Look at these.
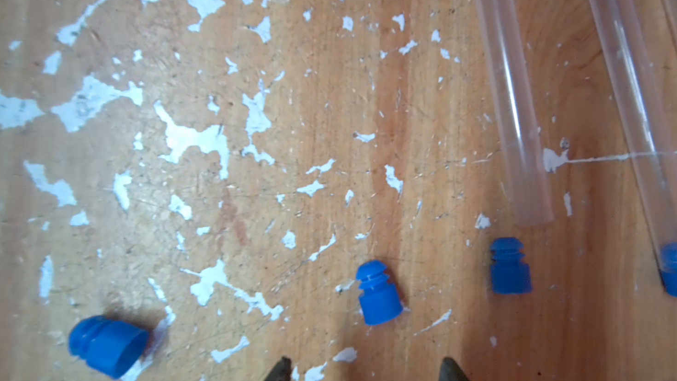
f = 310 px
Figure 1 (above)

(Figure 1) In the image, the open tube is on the right.
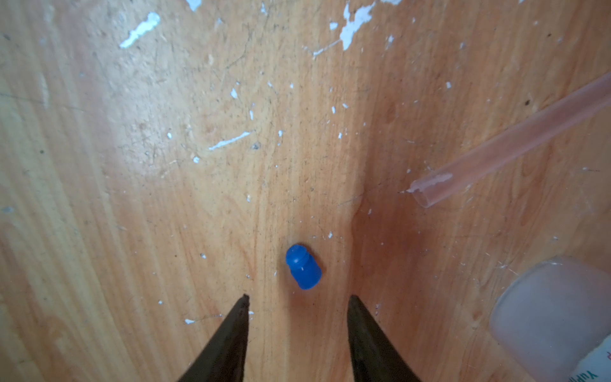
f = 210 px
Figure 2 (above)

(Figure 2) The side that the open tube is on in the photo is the right.
